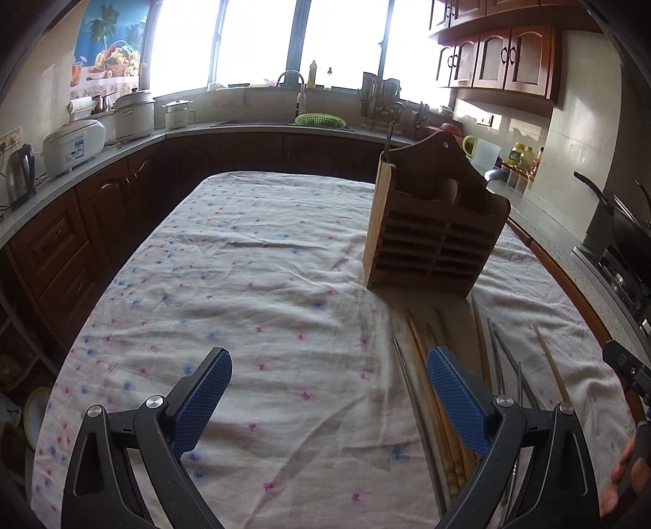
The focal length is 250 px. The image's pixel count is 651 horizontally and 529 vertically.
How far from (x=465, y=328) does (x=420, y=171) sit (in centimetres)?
18.6

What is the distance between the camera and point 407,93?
1511mm

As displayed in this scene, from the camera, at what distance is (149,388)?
0.152 m

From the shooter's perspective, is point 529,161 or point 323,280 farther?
point 529,161

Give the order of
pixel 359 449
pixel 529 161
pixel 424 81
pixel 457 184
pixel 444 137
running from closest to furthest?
1. pixel 359 449
2. pixel 457 184
3. pixel 444 137
4. pixel 529 161
5. pixel 424 81

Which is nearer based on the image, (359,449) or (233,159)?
(359,449)

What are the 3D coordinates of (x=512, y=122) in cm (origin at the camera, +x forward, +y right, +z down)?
(96.9, 108.5, -92.4)

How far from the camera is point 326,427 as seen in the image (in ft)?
0.524

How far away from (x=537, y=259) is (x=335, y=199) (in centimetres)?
48.6

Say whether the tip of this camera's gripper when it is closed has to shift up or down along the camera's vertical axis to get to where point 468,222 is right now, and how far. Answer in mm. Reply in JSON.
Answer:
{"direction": "up", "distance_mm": 93}

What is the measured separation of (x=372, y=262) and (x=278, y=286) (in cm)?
10.5

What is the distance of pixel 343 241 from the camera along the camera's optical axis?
1.177 ft

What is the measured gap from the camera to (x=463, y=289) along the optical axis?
291 millimetres

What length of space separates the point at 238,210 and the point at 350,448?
38.9 centimetres

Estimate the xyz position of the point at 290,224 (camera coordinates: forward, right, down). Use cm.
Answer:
(38.1, -6.1, -8.4)

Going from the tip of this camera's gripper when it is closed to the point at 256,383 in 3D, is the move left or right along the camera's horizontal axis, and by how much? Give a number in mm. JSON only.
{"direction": "left", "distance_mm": 57}

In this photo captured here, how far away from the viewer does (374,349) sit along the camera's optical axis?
221mm

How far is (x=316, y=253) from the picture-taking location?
0.326 meters

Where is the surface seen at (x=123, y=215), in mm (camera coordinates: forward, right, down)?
(837, -950, -289)

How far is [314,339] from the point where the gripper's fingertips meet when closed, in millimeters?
94

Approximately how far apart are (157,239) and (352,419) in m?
0.351

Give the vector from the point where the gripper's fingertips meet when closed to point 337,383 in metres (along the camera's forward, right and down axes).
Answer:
(0.060, 0.007, 0.050)

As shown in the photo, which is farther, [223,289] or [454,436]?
[223,289]

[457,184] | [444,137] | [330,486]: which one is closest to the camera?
[330,486]

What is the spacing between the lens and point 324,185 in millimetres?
533

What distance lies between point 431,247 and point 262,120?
1634 millimetres

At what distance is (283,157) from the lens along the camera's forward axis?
1.203m
